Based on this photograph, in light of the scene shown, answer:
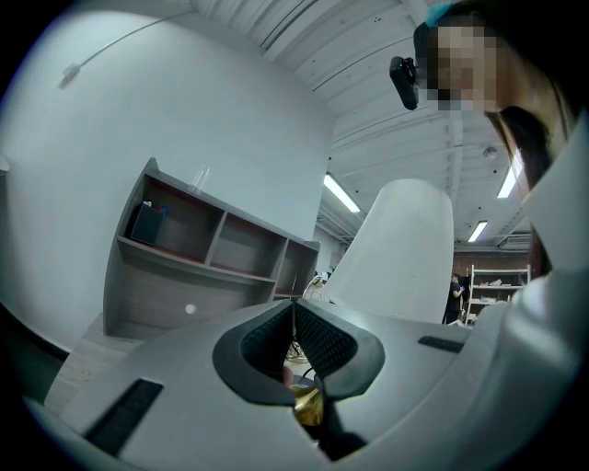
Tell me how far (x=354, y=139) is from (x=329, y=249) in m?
3.94

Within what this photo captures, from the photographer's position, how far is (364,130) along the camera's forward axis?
1381 mm

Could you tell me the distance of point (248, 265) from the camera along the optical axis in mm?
632

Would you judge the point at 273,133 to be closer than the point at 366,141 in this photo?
Yes

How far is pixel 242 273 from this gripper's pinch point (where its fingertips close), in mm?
437

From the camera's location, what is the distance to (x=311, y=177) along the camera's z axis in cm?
97.6

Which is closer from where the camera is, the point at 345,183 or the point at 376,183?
the point at 376,183

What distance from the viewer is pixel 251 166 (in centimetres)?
65.7

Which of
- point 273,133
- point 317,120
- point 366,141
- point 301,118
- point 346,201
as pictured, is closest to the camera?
point 273,133

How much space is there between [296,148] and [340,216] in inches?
132.03

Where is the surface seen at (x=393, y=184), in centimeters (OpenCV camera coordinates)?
(12.6, -6.4, 15.0)

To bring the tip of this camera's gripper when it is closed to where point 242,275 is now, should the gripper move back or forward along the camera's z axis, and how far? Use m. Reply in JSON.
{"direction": "forward", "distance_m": 0.374}

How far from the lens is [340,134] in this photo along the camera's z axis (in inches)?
61.41

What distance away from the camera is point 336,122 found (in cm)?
140.8

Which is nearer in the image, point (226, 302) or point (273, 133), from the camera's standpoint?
point (226, 302)

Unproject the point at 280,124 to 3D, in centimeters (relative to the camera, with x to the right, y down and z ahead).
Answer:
(-9.5, -73.4, 78.2)

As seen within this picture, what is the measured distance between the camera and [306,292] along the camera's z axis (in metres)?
0.63

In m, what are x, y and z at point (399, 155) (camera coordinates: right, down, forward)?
(1.476, -1.119, 1.516)

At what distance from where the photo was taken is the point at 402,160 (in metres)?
1.58

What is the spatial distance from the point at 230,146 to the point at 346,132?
5.316 ft

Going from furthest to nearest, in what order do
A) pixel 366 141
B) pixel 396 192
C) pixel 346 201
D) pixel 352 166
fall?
pixel 346 201, pixel 352 166, pixel 366 141, pixel 396 192

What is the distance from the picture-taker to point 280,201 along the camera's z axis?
778 millimetres

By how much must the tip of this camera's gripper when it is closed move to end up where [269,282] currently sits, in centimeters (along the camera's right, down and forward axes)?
(-12.3, 16.7, 49.6)

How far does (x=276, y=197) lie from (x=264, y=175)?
0.14 m

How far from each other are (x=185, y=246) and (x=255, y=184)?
1.417 ft

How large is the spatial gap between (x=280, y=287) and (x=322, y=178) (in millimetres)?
873

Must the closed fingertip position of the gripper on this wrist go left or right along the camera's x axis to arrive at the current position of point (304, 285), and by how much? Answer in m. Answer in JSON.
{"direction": "right", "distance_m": 0.047}
